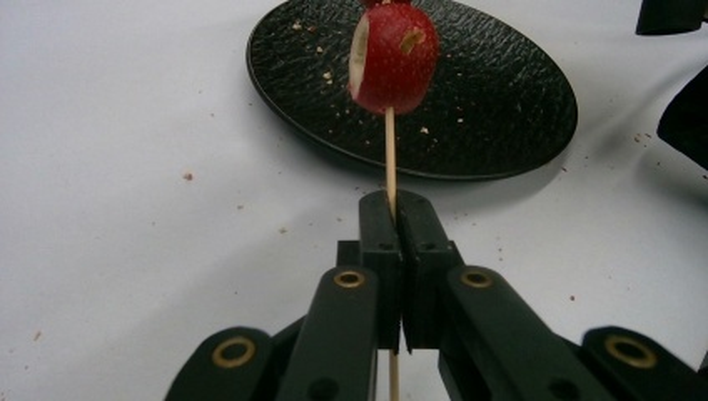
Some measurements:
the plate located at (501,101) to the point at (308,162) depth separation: 4.1 cm
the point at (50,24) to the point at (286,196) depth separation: 6.5 cm
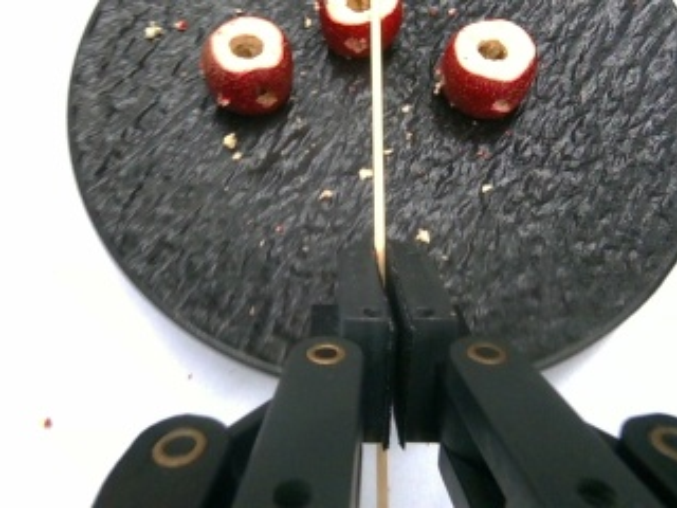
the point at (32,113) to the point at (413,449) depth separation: 4.6 cm
